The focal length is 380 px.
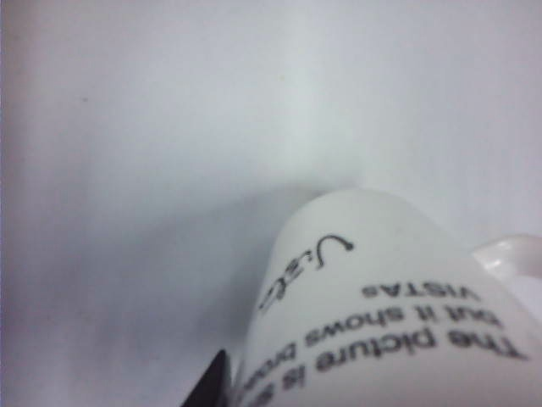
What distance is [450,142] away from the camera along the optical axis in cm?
20.8

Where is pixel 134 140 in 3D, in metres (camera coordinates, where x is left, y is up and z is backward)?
(0.058, 0.026, -0.157)

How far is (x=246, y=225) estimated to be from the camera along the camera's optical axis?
0.554 ft

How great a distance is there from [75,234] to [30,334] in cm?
3.9

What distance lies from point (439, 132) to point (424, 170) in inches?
0.93

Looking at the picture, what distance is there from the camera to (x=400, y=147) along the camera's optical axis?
19.8cm

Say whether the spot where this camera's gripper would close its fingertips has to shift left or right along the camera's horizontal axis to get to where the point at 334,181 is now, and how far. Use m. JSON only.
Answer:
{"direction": "right", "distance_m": 0.036}

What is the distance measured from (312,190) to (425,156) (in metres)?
0.068

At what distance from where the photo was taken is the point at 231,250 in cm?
16.6

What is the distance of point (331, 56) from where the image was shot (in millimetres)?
189

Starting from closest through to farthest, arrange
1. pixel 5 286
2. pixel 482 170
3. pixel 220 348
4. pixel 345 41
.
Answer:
pixel 5 286
pixel 220 348
pixel 345 41
pixel 482 170

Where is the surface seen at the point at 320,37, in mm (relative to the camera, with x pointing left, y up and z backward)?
(-21, 81, -188)

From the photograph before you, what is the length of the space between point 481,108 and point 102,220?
7.99 inches

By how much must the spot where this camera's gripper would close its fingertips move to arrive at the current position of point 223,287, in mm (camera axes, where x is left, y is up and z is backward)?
(14, 3, -69)

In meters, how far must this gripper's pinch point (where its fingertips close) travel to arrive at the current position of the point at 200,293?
0.070

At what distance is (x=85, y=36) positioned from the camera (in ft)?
0.504

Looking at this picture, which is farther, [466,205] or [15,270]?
[466,205]

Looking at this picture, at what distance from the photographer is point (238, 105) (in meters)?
0.172

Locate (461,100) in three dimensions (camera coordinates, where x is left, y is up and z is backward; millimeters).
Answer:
(-101, 57, -212)

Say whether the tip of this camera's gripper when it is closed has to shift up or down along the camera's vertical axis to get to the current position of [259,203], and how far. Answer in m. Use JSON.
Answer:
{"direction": "up", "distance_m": 0.038}

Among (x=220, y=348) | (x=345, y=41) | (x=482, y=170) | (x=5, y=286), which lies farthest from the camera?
(x=482, y=170)

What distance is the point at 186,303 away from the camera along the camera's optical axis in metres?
0.159

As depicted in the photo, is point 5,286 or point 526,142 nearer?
point 5,286

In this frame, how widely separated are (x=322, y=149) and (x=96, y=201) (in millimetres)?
101

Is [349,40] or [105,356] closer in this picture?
[105,356]

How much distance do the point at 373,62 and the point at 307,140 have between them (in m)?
0.056

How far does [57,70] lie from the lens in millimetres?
150
